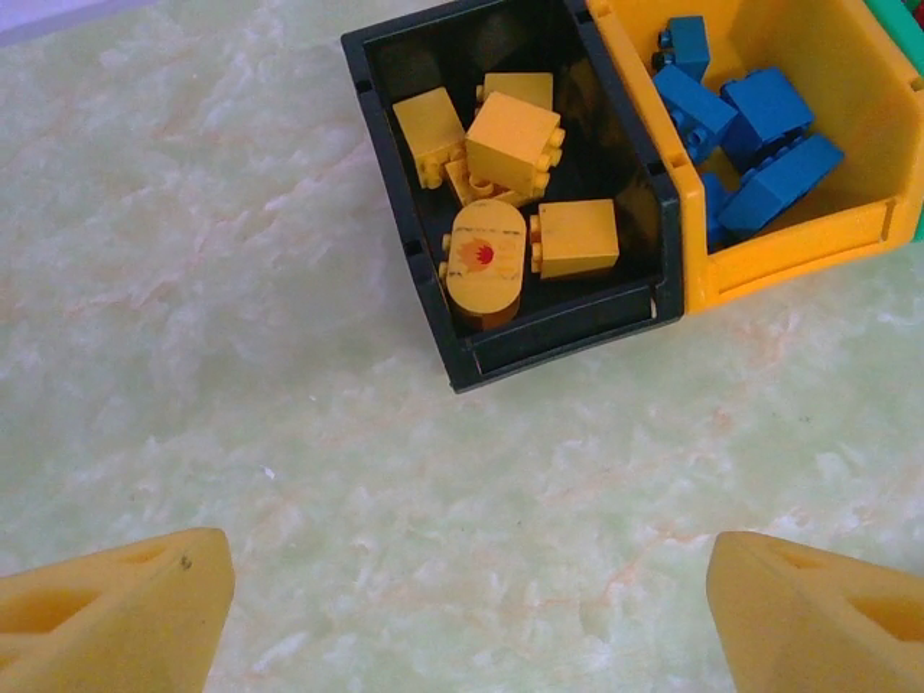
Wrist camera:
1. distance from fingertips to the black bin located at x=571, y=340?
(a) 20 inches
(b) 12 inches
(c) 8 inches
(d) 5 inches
(c) 8 inches
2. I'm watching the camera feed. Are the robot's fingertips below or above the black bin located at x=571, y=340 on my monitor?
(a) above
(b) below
(b) below
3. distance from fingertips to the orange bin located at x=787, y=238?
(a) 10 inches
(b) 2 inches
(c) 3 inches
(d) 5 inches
(a) 10 inches
